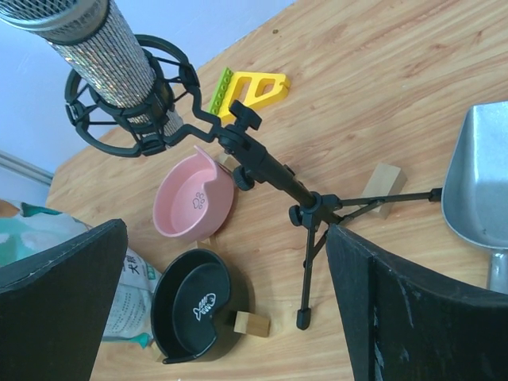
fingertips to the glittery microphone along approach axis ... 7.5 centimeters.
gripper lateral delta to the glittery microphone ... Left by 6.6 centimeters.
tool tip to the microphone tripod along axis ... 10.3 centimeters.
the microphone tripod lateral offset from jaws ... Right by 2.4 centimeters.
